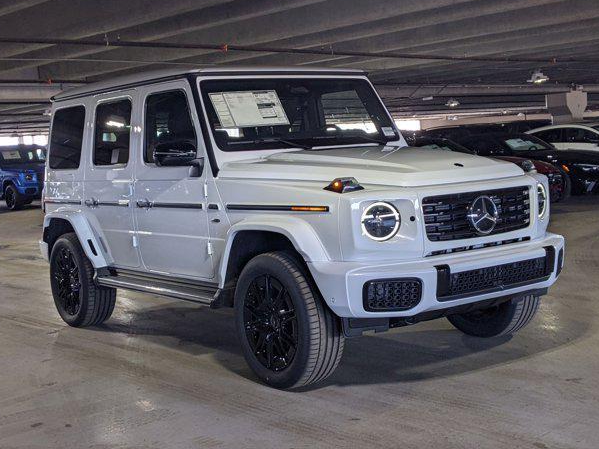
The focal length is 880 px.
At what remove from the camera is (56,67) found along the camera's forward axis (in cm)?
2313

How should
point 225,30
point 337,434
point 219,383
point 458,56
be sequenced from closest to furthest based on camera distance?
point 337,434 → point 219,383 → point 225,30 → point 458,56

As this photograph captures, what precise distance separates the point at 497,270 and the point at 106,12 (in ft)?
39.0

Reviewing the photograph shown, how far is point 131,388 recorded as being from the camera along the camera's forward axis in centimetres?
575

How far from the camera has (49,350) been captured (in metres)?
6.93

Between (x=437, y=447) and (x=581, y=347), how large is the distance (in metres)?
2.23

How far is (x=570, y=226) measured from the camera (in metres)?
13.5

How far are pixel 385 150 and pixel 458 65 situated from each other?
22258 mm

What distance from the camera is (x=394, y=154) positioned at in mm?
5931

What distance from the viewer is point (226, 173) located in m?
5.88

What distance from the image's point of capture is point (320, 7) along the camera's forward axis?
17.5m

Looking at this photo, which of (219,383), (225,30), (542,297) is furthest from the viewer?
(225,30)

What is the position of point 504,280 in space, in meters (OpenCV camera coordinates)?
(1.26, 0.34, 5.42)

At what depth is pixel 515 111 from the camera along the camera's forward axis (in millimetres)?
60960

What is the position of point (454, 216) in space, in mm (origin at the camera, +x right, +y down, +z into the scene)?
(929, -48, 5284)

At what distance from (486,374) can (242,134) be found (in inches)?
91.2

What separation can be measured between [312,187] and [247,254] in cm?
78

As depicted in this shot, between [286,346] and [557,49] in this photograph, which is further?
[557,49]

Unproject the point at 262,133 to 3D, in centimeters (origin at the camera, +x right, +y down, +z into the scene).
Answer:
(-26, -64, 626)

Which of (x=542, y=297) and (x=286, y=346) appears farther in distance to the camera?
(x=542, y=297)

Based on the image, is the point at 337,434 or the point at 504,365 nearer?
the point at 337,434

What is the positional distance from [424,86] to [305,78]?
92.6 feet

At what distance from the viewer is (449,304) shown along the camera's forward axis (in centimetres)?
517
